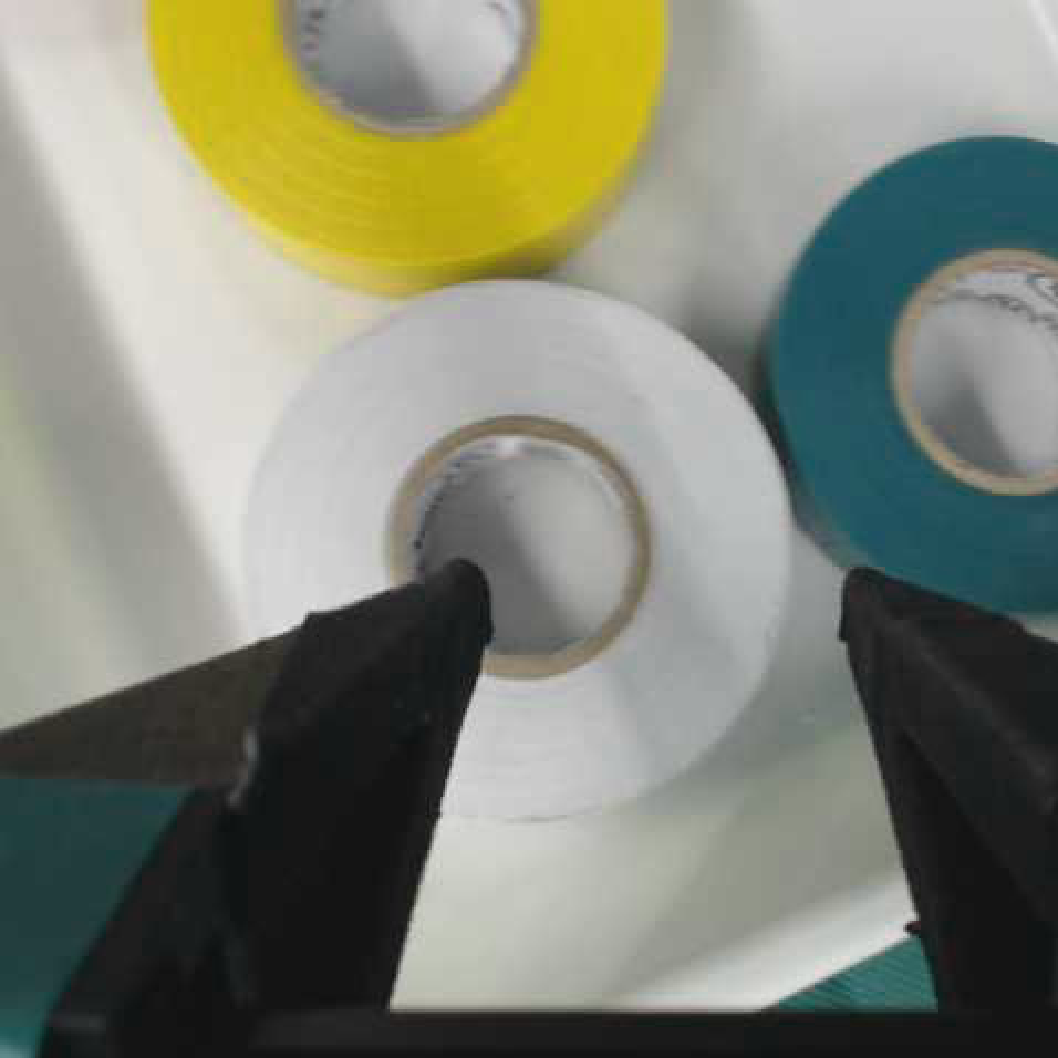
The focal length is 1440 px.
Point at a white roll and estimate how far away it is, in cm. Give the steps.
Location: (494, 388)
Endpoints: (337, 354), (726, 729)
Span in pixels = √((726 − 337)² + (729 − 354)²) = 540 px
Real span ≈ 7.8 cm
Distance from the camera = focal length × real span / span in pixels = 1440 × 7.8 / 540 = 20.8 cm
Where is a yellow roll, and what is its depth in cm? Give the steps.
Location: (390, 211)
Endpoints: (191, 147), (636, 147)
Span in pixels = 636 − 191 = 445 px
Real span ≈ 6.3 cm
Distance from the camera = focal length × real span / span in pixels = 1440 × 6.3 / 445 = 20.4 cm
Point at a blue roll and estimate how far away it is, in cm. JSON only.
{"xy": [1025, 547], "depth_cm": 21.7}
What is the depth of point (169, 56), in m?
0.205
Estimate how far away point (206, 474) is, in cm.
22.1
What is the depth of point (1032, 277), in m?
0.223
